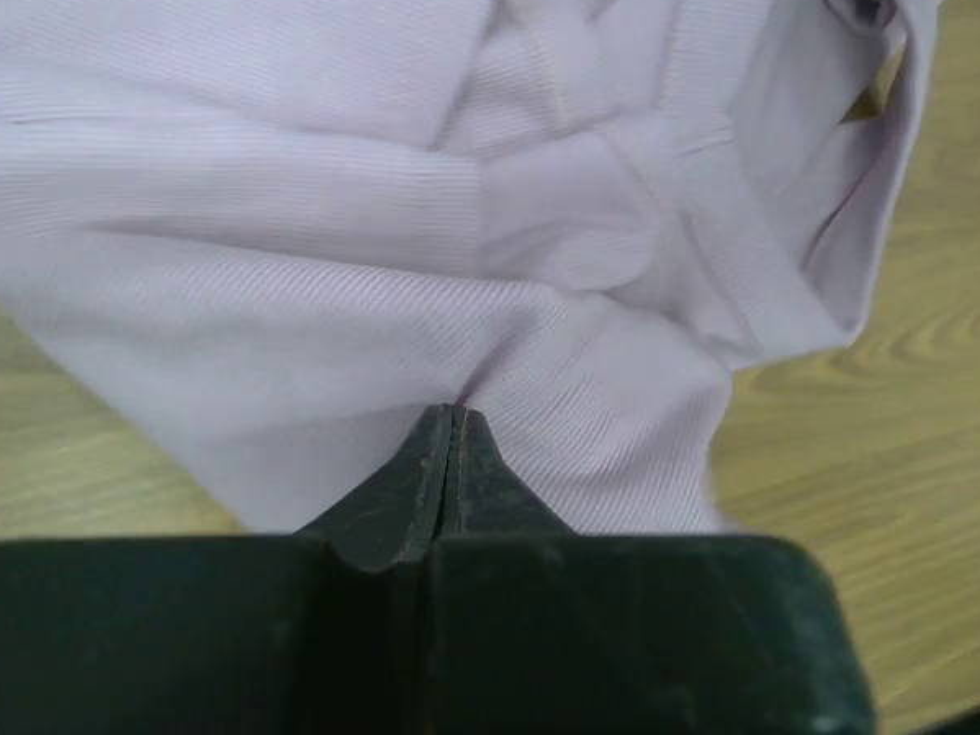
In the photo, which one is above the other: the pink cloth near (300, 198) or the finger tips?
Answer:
the pink cloth near (300, 198)
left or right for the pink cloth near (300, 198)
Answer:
left
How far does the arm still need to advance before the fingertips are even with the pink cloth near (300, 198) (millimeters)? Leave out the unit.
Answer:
57
